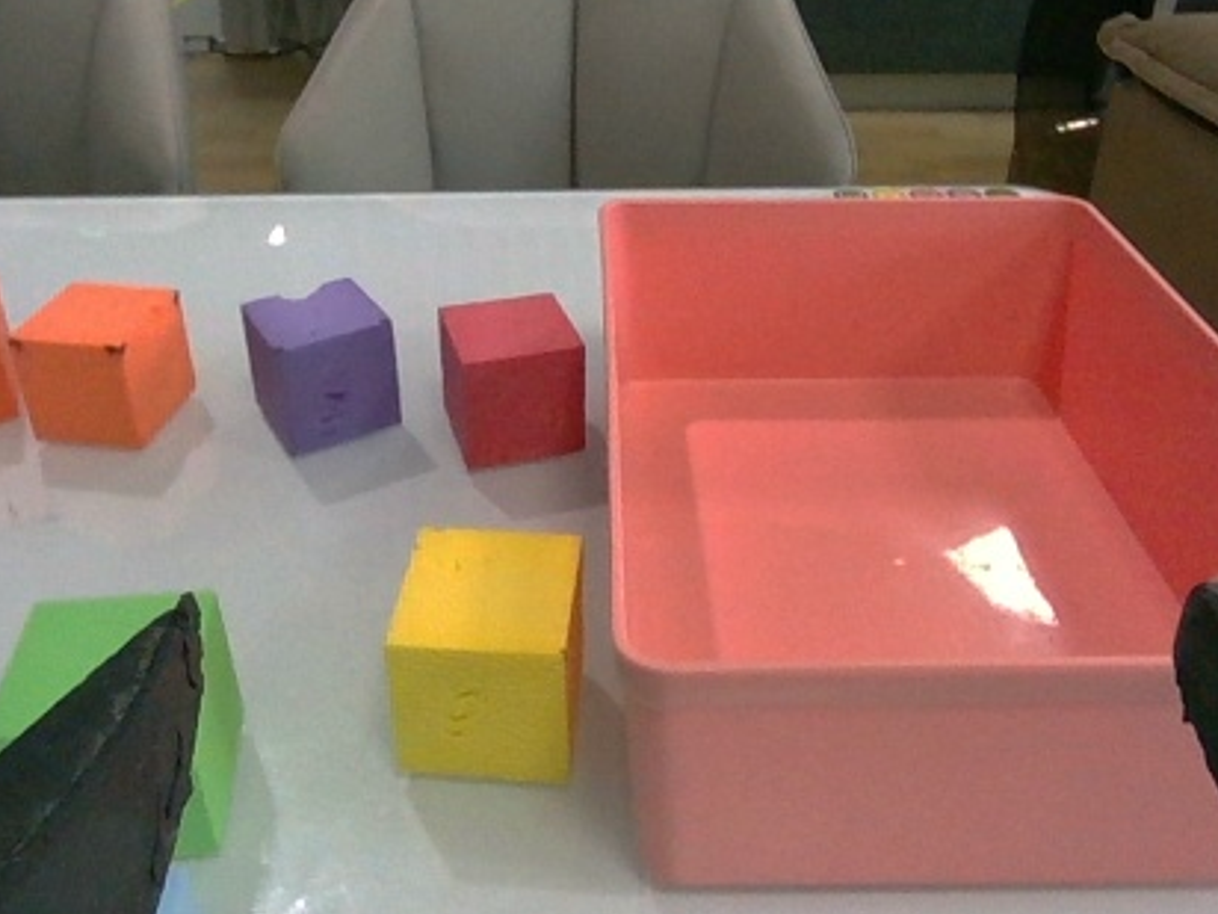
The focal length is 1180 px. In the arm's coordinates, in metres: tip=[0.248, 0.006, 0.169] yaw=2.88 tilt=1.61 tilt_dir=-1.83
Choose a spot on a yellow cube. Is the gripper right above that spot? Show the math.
Yellow cube: at (486, 652)
Spot straight below the gripper: below the image
Error right in the image ≈ -0.035 m
Error up in the image ≈ 0.211 m
Image right, in the arm's axes = (cos(yaw), sin(yaw)) = (cos(2.88), sin(2.88)) = (-0.966, 0.259)
Image up, in the arm's axes = (-sin(yaw), cos(yaw)) = (-0.259, -0.966)
Move = error right × image right + error up × image up = -0.035 × (-0.966, 0.259) + 0.211 × (-0.259, -0.966) = (-0.021, -0.213) m
Goal = tip + move = (0.248, 0.006) + (-0.021, -0.213) = (0.227, -0.207) m
Distance to move = √((-0.021)² + (-0.213)²) = 0.214 m
Lined up (within 0.02 m)? 0.214 ≥ 0.02, so no
